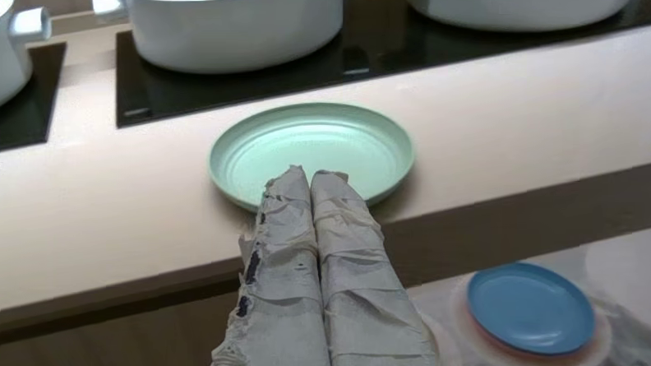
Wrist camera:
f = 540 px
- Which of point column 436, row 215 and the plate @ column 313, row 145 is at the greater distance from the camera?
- The plate @ column 313, row 145
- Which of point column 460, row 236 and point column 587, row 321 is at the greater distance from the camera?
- Point column 587, row 321
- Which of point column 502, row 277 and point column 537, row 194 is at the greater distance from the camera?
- Point column 502, row 277
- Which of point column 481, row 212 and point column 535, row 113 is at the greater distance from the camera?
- Point column 535, row 113
